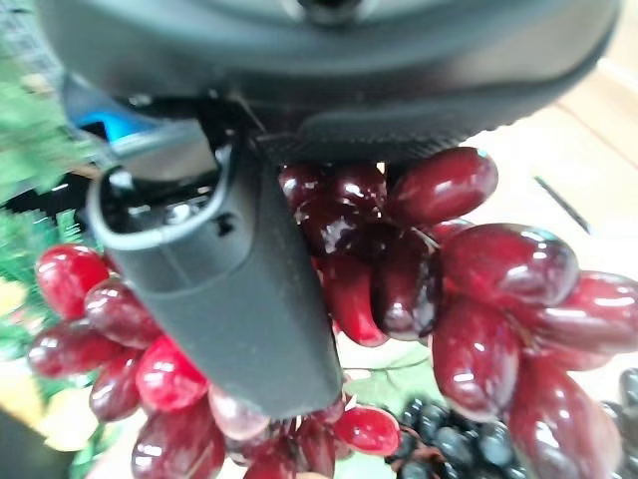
Which is more close to camera, the point at (480, 162) or the point at (200, 266)? Tell me briefly. -> I'd say the point at (200, 266).
Between the point at (514, 67) and the point at (194, 372), what's closest to the camera? Tell me briefly. -> The point at (514, 67) is the nearer one.
How far into the scene is the point at (290, 384), counting from the camera? Tell me briefly. -> It's roughly 7.2 centimetres from the lens.
